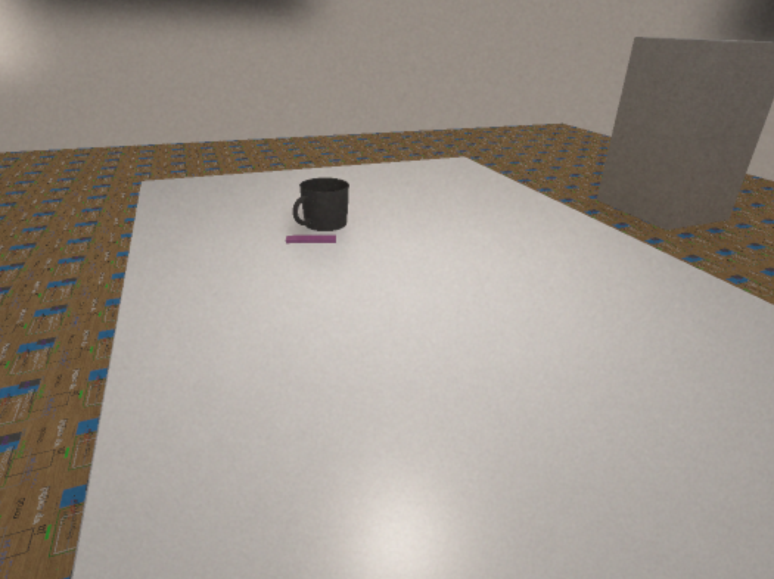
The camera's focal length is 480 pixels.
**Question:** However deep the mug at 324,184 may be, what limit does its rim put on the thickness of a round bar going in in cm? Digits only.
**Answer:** 9.3

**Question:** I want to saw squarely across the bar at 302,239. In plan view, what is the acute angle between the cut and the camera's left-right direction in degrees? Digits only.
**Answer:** 84

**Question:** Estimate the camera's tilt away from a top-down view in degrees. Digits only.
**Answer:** 61

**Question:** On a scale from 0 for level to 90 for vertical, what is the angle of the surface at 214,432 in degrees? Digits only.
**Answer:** 0

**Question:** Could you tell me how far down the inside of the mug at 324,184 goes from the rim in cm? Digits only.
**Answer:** 7.3

